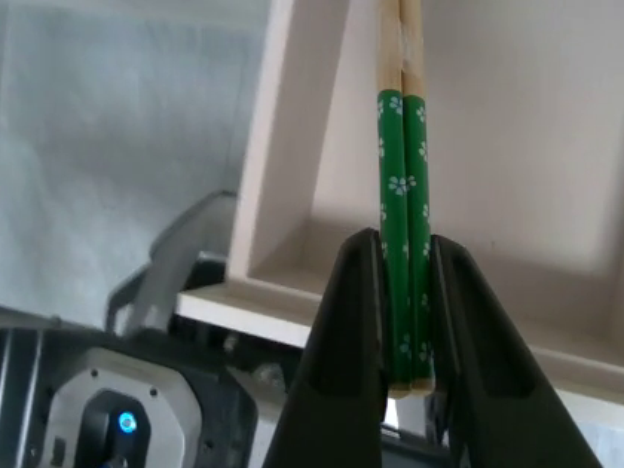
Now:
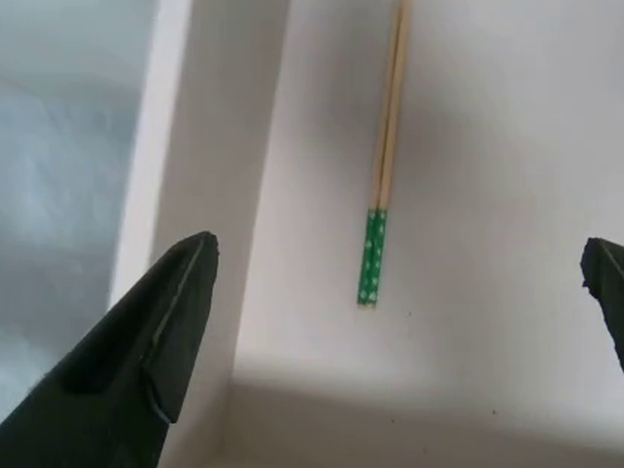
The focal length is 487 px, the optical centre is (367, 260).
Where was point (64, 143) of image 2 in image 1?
[162, 55]
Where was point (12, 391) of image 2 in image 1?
[125, 261]
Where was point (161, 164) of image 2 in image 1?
[281, 47]
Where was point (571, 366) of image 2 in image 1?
[553, 211]
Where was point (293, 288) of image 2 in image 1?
[355, 153]
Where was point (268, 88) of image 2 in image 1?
[341, 0]
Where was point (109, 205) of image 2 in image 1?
[199, 109]
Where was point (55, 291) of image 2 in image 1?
[157, 181]
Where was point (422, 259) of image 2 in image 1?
[449, 131]
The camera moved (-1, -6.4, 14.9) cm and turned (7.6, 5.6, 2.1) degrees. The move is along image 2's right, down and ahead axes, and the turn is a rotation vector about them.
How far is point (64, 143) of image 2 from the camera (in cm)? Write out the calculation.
In image 1: (162, 55)
Lens distortion: small
Corrected for the turn = (162, 55) rotated by (-7.6, -5.6, -2.1) degrees = (108, 128)
Parallax in x = 108 - 64 = 44 px
Pixels from centre = 108 - 367 = -259 px
Depth = (focal length * move right - pixels from centre * move ahead) / parallax = (487 * (-1) - (-259) * 14.9) / 44 = (-487 - (-3859.1)) / 44 = 3372.1 / 44 = 76.6 cm
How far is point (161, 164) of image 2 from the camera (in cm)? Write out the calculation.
In image 1: (281, 47)
Lens distortion: small
Corrected for the turn = (281, 47) rotated by (-7.6, -5.6, -2.1) degrees = (230, 120)
Parallax in x = 230 - 161 = 69 px
Pixels from centre = 230 - 367 = -137 px
Depth = (focal length * move right - pixels from centre * move ahead) / parallax = (487 * (-1) - (-137) * 14.9) / 69 = (-487 - (-2041.3)) / 69 = 1554.3 / 69 = 22.5 cm
